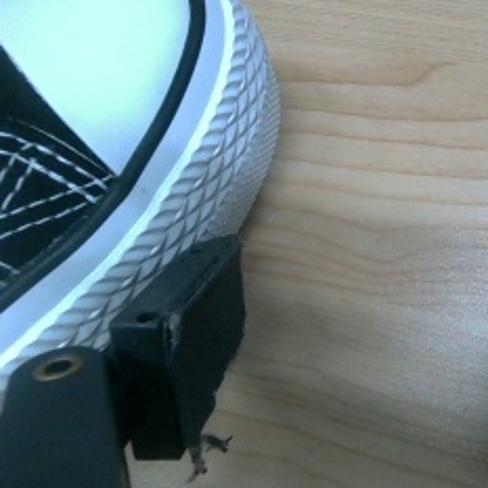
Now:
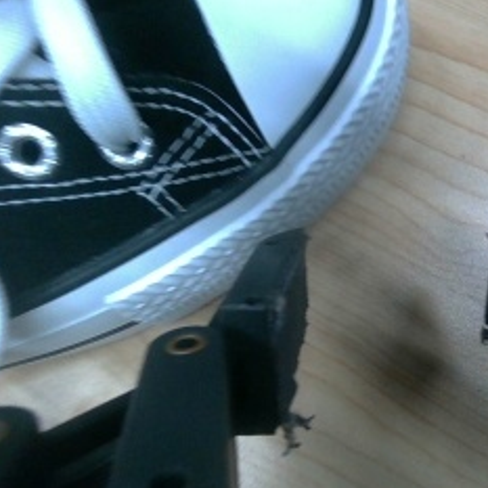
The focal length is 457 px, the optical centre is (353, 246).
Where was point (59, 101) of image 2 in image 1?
out of view
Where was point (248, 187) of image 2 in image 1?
[98, 226]
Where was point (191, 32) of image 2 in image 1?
out of view
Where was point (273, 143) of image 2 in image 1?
[118, 169]
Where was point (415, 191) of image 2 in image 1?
[328, 212]
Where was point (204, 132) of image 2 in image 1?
[25, 171]
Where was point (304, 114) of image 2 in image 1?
[151, 131]
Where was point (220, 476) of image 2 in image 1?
on the gripper
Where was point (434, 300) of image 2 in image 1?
[380, 320]
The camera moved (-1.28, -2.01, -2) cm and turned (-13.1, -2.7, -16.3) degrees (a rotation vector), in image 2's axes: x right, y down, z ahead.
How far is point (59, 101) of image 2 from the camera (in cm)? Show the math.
In image 1: out of view, so can't triangulate
Depth by eye: about 8.2 cm
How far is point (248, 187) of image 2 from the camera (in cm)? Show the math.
In image 1: (98, 226)
Lens distortion: small
Without the rotation = (98, 226) rotated by (13.1, 2.7, 16.3) degrees = (144, 50)
Shift in y = 50 - 187 = -137 px
Pixels from centre = 50 - 246 = -196 px
Depth = (focal length * move down - pixels from centre * move ahead) / shift = (457 * (-2.01) - (-196) * (-2)) / (-137) = (-918.57 - 392) / (-137) = -1310.57 / (-137) = 9.6 cm
